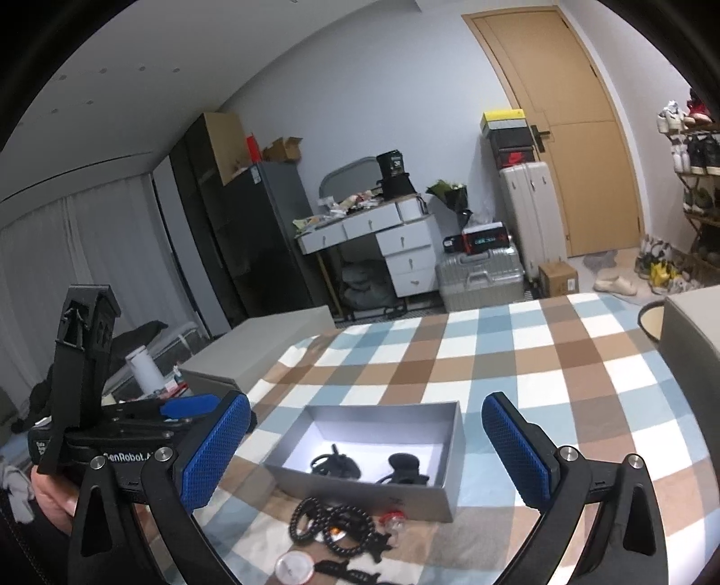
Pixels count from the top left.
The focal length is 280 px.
Is the camera closer to the open grey box at pixel (360, 488) than to pixel (264, 474)?
Answer:
Yes
Report the depth value at pixel (224, 142).
Answer:
202 centimeters
Pixel (351, 516) is less than 40 centimeters from camera, true?
Answer:
Yes
Which lies at the greater depth: pixel (334, 540) or pixel (469, 263)?
Answer:
Pixel (469, 263)
Could you work out the distance between the open grey box at pixel (360, 488) and pixel (351, 516)?
Answer:
4 centimeters
distance camera pixel (515, 227)
Answer:
142 centimeters
